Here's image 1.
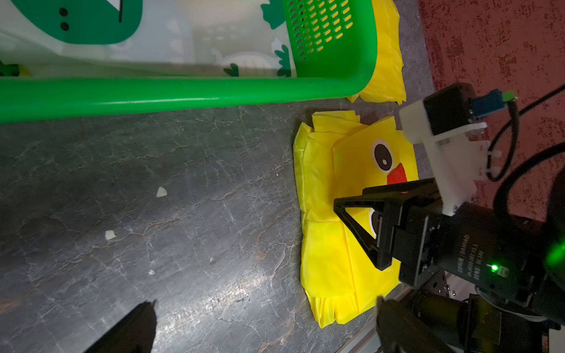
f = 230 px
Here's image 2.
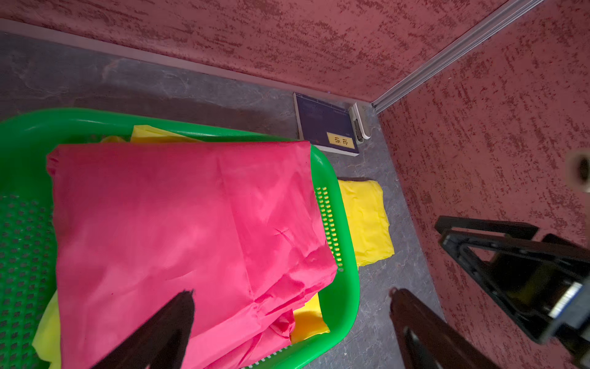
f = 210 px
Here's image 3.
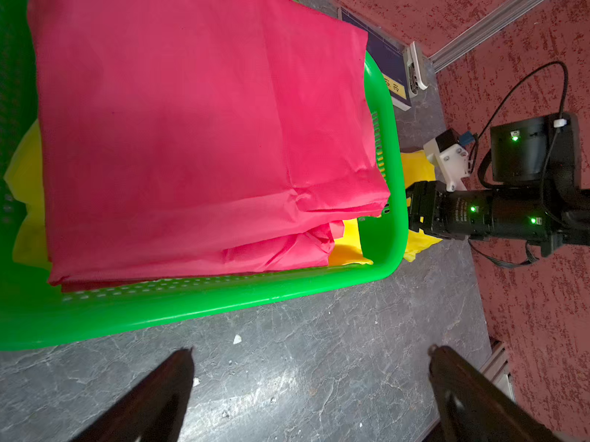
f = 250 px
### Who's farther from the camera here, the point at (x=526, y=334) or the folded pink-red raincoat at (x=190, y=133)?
The point at (x=526, y=334)

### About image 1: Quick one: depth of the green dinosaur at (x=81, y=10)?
13.2 cm

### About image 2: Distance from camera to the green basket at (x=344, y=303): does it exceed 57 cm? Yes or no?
No

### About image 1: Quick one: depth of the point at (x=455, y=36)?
56.3 cm

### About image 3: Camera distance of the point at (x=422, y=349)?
42.6 cm

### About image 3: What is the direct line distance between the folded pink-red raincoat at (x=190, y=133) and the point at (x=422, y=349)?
47.6 cm

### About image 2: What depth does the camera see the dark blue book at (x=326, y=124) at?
51.6 cm

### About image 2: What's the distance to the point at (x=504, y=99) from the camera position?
50.3 cm

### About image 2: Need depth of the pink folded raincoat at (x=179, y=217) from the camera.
18.9 cm

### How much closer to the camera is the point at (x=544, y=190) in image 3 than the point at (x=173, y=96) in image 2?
10.5 cm

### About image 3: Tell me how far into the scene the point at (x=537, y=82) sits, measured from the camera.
51.2 cm

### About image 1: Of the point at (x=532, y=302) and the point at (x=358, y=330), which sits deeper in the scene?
The point at (x=358, y=330)

